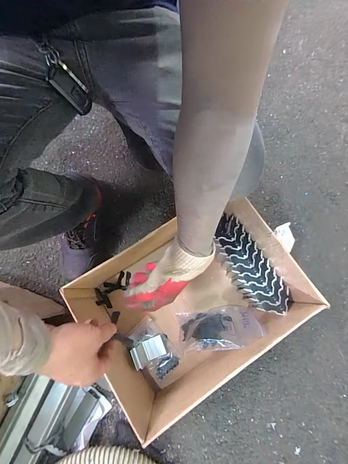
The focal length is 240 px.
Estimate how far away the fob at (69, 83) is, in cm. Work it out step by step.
Opposite edges: (46, 55), (90, 110)
Real span ≈ 10.4 cm
Apparent span = √((90 - 46)² + (110 - 55)²) = 70 px
Distance = focal length × real span / apparent span = 240 × 10.4 / 70 = 35.7 cm
